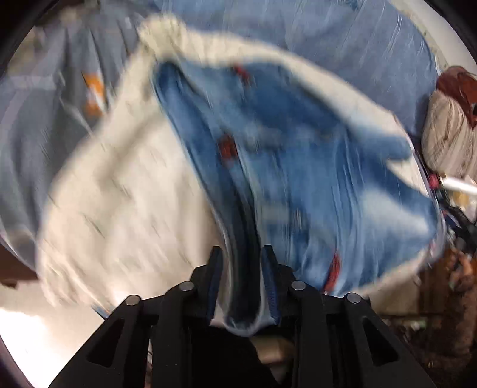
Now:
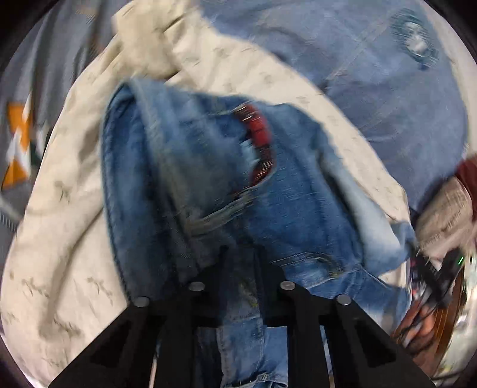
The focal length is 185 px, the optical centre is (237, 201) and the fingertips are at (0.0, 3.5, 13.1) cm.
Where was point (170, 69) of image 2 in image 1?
[182, 59]
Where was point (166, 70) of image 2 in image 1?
[180, 59]
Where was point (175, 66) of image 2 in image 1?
[184, 57]
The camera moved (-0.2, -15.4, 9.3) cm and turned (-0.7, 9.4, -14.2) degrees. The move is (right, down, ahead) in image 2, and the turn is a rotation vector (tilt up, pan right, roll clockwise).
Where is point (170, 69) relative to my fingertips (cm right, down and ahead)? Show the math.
In image 1: (182, 59)
Lens distortion: too large to triangulate
Depth ≈ 17.2 cm
Right of the camera ≈ -8.1 cm
Down from the camera ≈ -16.1 cm
Offset = (right, down, depth) - fingertips = (-8.1, -16.1, 17.2) - (0.0, 3.5, 13.1) = (-8.1, -19.6, 4.1) cm
Between the fingers? no
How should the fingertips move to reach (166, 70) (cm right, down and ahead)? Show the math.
In image 1: (180, 59)
Lens distortion: too large to triangulate
Depth ≈ 16.8 cm
Right of the camera ≈ -8.5 cm
Down from the camera ≈ -15.7 cm
Offset = (right, down, depth) - fingertips = (-8.5, -15.7, 16.8) - (0.0, 3.5, 13.1) = (-8.5, -19.2, 3.7) cm
Between the fingers? no
